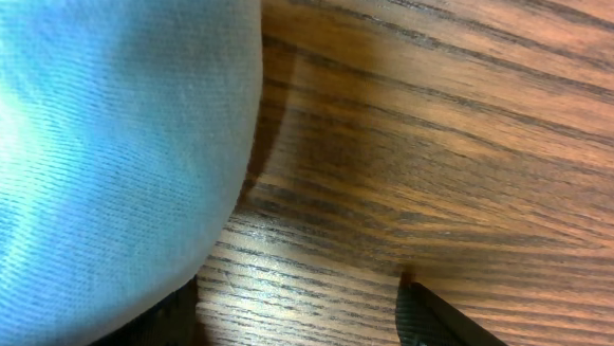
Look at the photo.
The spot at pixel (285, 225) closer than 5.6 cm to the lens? No
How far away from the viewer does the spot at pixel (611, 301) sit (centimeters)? 9.8 cm
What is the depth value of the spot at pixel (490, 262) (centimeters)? 9.4 cm
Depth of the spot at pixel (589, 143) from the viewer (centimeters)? 8.2 cm
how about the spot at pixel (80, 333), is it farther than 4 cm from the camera Yes
